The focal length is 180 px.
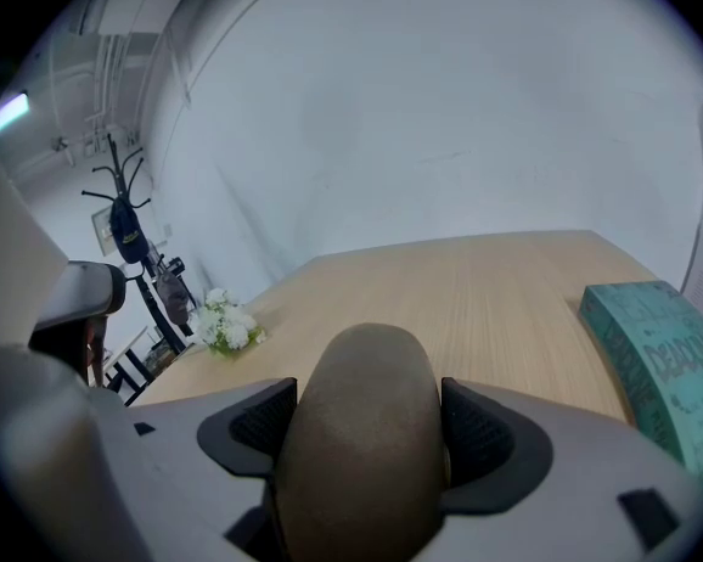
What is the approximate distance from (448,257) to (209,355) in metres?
0.61

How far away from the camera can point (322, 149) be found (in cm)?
61.1

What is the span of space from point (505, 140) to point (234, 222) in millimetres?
1436

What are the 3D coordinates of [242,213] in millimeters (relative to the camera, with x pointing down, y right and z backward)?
(-417, -672, -1033)

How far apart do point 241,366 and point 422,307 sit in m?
0.33

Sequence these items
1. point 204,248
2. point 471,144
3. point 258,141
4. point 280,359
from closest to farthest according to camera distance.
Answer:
point 280,359 → point 471,144 → point 258,141 → point 204,248

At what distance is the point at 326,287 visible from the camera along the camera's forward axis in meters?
0.48

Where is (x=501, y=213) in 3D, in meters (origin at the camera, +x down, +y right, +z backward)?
(-0.205, 0.436, -0.431)

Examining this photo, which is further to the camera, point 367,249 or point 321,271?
point 367,249

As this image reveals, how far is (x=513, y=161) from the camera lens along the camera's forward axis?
0.35m

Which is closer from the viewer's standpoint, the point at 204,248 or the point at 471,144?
the point at 471,144

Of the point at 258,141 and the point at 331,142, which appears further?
the point at 258,141

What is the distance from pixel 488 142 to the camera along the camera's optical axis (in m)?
0.37

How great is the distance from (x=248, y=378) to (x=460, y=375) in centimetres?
29.4

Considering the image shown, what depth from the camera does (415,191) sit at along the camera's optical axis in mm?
535

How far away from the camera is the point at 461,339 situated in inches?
7.63

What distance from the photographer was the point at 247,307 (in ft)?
1.82

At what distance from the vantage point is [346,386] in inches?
3.34

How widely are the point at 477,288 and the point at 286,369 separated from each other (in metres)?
0.33

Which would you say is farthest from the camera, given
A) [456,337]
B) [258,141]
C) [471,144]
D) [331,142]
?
[258,141]

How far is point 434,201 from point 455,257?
227mm

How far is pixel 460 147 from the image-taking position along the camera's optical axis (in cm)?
41.1

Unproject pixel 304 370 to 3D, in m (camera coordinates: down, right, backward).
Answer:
(0.122, -0.065, -0.236)
